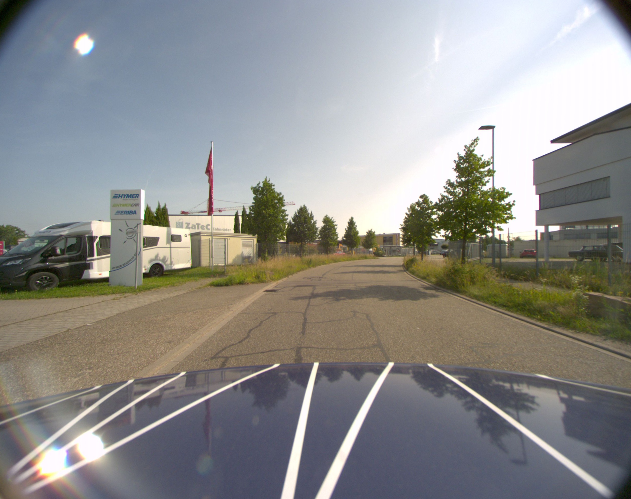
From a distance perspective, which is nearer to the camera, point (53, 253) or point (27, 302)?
point (27, 302)

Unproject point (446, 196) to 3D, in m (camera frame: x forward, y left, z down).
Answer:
(9.51, -5.55, -2.37)

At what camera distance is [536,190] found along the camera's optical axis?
21748 millimetres

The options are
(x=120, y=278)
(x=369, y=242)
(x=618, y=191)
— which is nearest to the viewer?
(x=120, y=278)

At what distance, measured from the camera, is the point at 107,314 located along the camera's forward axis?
5567mm

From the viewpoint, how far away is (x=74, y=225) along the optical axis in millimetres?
8984

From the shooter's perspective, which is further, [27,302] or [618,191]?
[618,191]

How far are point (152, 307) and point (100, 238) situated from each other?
18.9 ft

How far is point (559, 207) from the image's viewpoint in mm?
19903

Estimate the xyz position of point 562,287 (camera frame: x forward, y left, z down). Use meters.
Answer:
(7.72, -8.55, 1.25)

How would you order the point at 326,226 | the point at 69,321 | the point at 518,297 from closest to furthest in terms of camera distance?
1. the point at 69,321
2. the point at 518,297
3. the point at 326,226

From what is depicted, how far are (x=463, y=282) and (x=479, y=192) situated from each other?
12.0ft

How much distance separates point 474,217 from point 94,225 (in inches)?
599

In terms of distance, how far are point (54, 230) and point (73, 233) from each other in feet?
4.31

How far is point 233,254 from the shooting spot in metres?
18.6

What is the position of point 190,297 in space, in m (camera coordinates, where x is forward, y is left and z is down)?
(7.63, 4.36, 1.56)

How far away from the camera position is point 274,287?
401 inches

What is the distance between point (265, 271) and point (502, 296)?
33.0 feet

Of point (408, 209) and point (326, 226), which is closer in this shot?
point (408, 209)

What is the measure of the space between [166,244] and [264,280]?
6.45 m

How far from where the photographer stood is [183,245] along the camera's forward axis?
13421 mm

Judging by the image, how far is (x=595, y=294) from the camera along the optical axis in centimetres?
701

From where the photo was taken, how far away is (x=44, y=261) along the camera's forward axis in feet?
25.6
